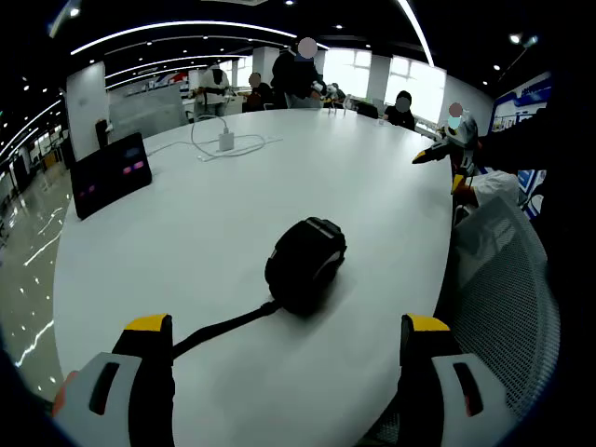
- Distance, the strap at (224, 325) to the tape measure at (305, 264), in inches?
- 4.2 inches
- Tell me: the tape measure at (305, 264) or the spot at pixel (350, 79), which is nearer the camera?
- the tape measure at (305, 264)
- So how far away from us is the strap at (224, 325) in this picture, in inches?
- 6.8 inches
